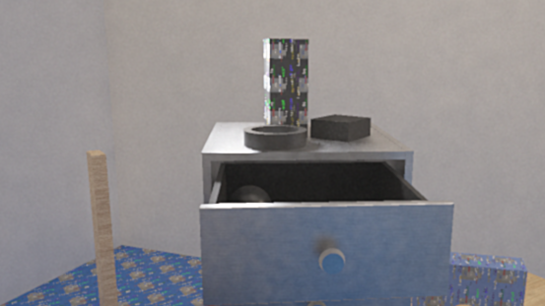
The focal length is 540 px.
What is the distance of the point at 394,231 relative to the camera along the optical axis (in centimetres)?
59.0

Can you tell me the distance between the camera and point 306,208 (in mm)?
582

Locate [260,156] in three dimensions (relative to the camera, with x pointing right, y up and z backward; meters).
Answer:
(-0.017, -0.006, -0.802)

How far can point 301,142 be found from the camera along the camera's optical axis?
832 millimetres

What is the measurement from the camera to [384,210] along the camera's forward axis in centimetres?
58.5

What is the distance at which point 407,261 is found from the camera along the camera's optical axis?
597 millimetres

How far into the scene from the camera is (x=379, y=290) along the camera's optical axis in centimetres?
60.3

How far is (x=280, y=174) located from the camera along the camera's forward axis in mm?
896

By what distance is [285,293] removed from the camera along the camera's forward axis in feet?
1.97

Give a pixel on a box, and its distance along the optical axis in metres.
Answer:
(286,82), 0.901 metres
